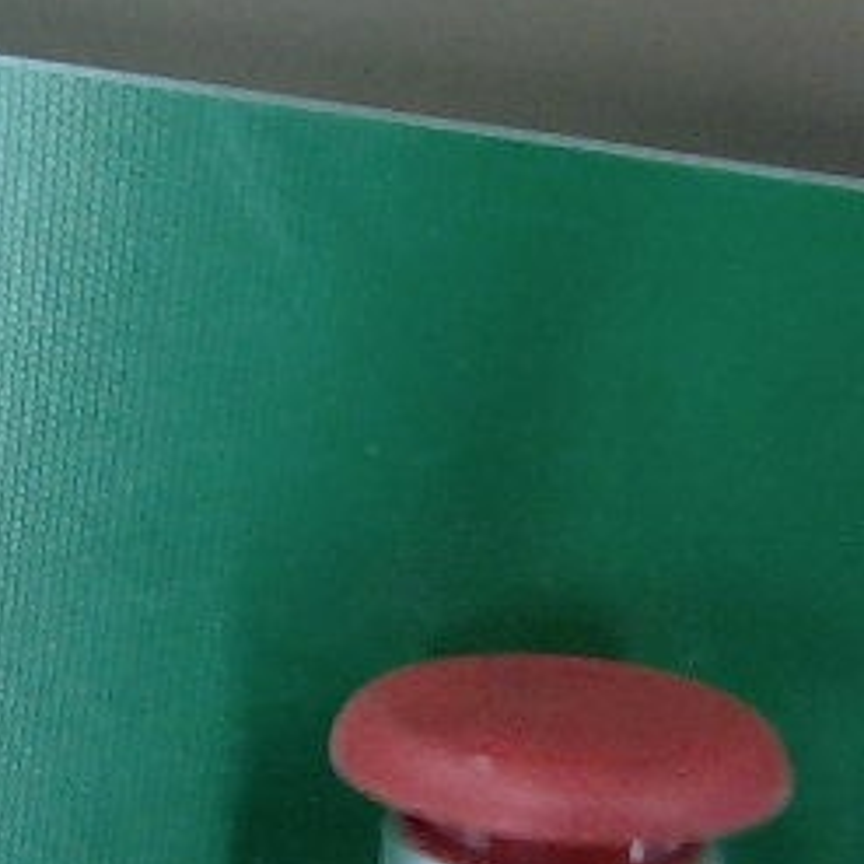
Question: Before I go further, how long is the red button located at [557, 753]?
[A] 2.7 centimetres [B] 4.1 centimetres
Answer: B

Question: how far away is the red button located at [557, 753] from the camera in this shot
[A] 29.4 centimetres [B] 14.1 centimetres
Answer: B

